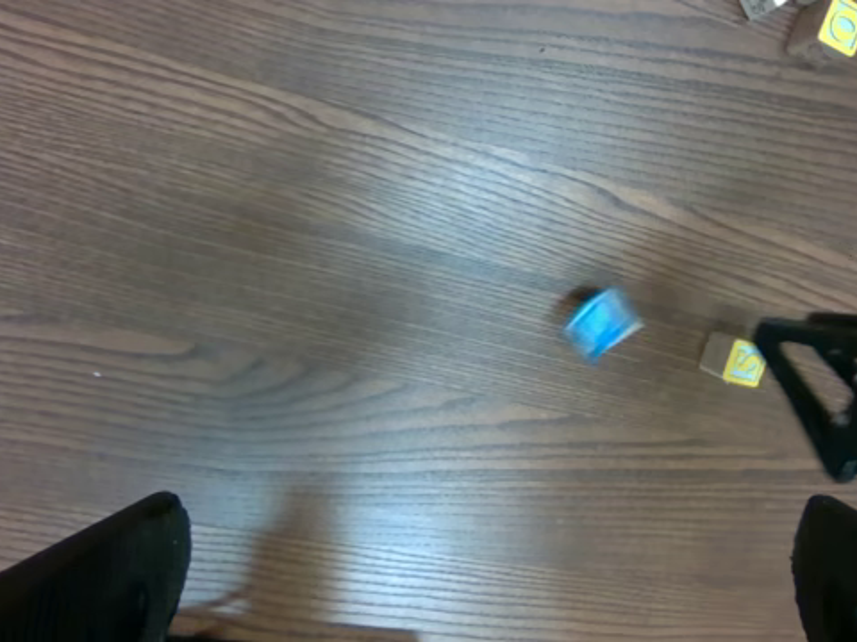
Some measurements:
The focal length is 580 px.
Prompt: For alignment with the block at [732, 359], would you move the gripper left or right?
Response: Right

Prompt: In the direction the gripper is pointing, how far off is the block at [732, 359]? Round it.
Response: 11 inches

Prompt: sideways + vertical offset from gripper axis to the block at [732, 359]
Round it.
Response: 7 inches right, then 5 inches down

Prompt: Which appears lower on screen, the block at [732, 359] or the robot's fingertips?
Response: The robot's fingertips

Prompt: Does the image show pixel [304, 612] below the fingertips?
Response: Yes

